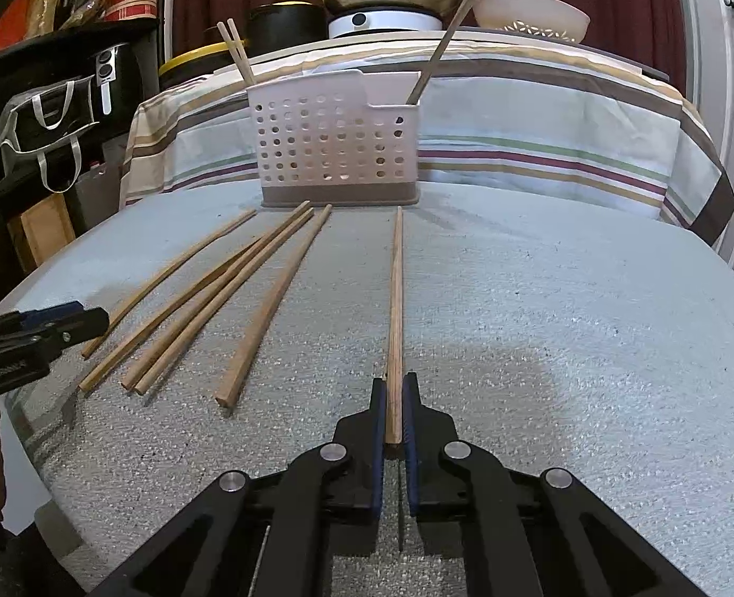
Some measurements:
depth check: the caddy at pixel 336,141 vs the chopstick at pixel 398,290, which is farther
the caddy
